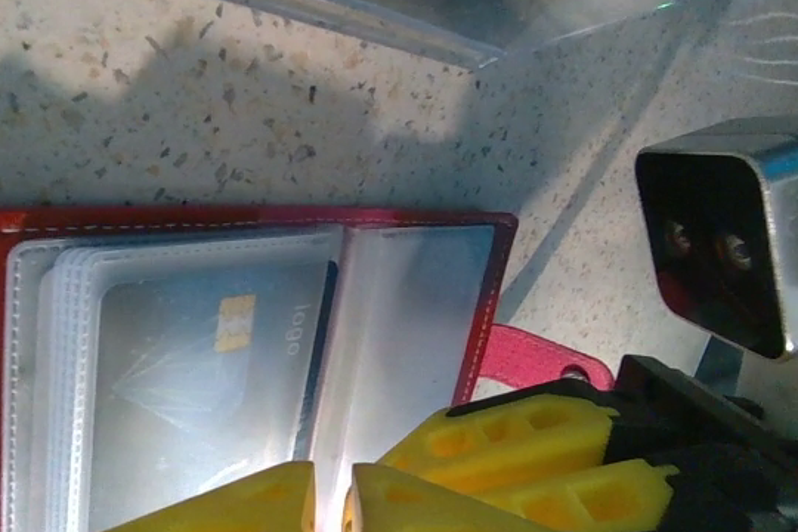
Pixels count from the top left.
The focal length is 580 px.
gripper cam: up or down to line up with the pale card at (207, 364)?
up

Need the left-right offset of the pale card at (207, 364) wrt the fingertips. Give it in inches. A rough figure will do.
1 left

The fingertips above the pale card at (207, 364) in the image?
no

